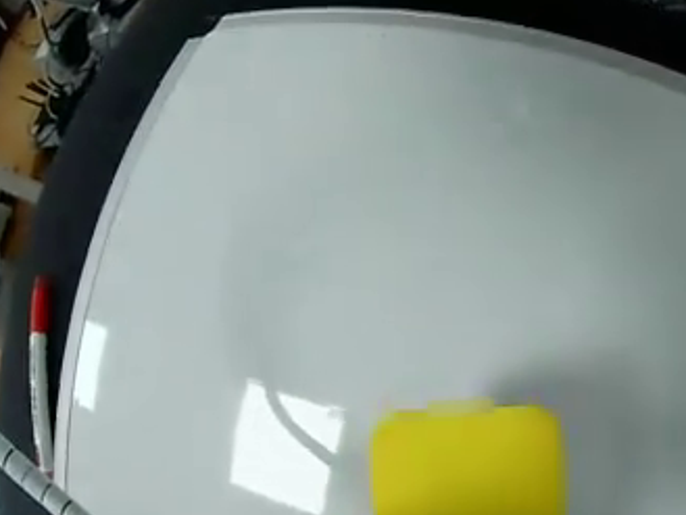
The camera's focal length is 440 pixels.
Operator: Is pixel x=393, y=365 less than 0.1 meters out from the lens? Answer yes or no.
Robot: No.
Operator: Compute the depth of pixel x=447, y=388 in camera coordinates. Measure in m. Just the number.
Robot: 0.175
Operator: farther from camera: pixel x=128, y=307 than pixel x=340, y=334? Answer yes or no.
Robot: Yes.
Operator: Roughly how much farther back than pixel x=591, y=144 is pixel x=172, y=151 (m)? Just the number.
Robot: 0.081
